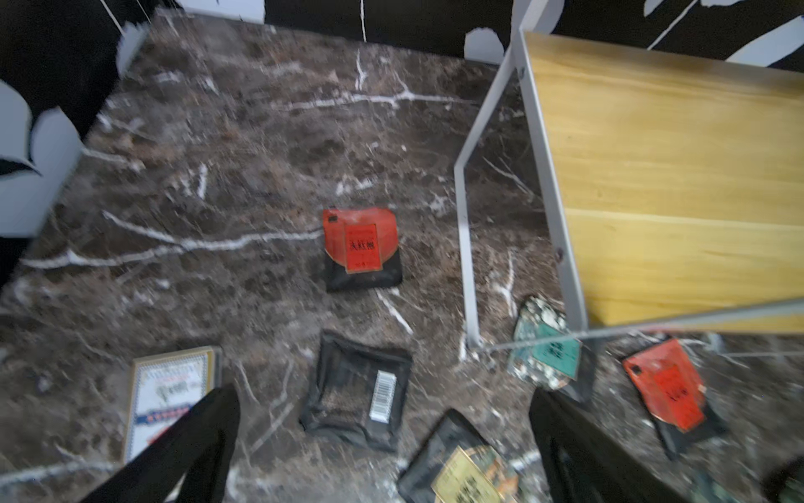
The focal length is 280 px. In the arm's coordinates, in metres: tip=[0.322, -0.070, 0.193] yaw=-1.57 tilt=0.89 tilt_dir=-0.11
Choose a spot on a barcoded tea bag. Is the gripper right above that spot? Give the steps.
Barcoded tea bag: at (361, 392)
Where the gripper would land: (368, 387)
Offset right in the picture ~ -0.007 m
Offset up in the picture ~ -0.004 m
Picture right, in the arm's axes = (cos(yaw), sin(yaw)) = (cos(-1.57), sin(-1.57)) = (0.001, -1.000)
Picture up, in the arm's axes = (-sin(yaw), cos(yaw)) = (1.000, 0.001)
Move = offset right * picture right + offset up * picture up = -0.007 * (0.001, -1.000) + (-0.004) * (1.000, 0.001) = (-0.004, 0.007) m
Goal = tip + move = (0.322, -0.070) + (-0.004, 0.007) = (0.318, -0.063) m
Length of the move = sqrt((-0.004)**2 + 0.007**2) = 0.008 m
Lined up (within 0.02 m)? 0.008 < 0.02, so yes
